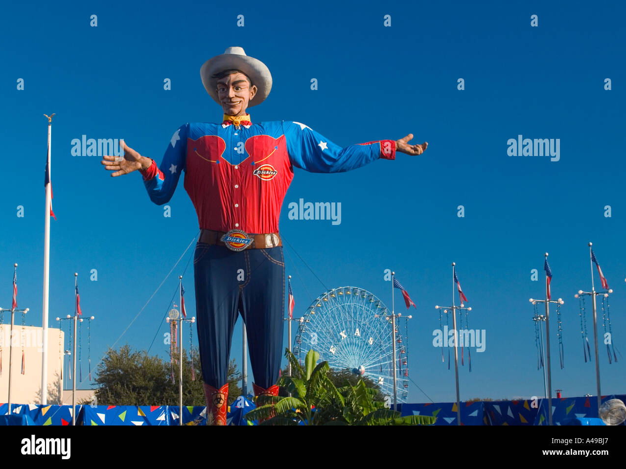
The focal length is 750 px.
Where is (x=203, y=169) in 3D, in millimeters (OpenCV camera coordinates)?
(-1838, -1096, 12614)

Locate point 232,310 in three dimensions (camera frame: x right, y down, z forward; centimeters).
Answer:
(-133, 126, 1237)

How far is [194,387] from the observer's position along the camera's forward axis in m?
42.4

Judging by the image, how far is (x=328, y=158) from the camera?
1310 cm

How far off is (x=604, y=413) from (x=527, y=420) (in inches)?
666

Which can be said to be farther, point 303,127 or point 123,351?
point 123,351

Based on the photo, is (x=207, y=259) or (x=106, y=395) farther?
(x=106, y=395)

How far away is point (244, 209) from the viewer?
12409 mm

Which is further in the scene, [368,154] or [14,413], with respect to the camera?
[14,413]

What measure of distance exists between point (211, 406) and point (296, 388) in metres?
2.35

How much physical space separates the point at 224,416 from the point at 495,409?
57.2 ft

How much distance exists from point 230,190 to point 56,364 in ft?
157

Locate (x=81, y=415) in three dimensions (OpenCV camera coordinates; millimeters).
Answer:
(-7447, 5852, 24158)

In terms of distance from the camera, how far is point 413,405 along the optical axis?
29.8m

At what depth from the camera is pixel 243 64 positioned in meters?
13.0

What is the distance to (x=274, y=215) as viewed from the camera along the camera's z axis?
12642 mm

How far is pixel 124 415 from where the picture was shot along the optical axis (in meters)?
25.4

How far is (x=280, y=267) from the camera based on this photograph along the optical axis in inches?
495

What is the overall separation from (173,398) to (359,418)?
30.9 meters

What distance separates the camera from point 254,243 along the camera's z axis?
12369 mm

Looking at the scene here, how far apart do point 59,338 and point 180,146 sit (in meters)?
47.5
